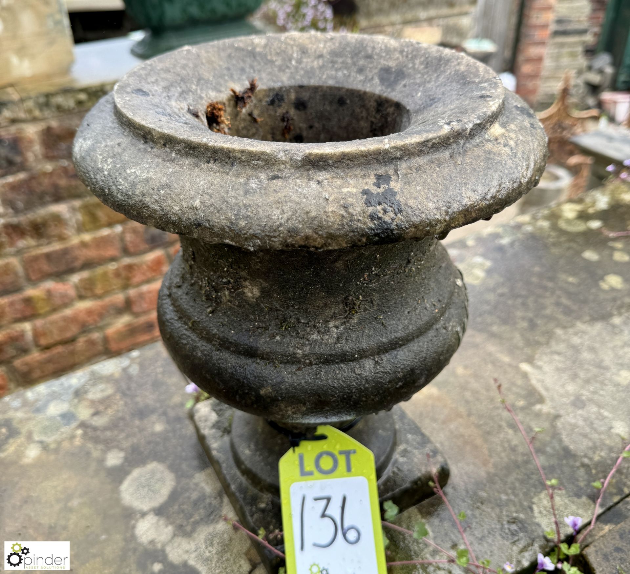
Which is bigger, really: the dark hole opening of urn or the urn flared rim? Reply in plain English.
The urn flared rim is bigger in reality.

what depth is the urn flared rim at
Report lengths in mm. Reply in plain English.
Approximately 450 millimetres.

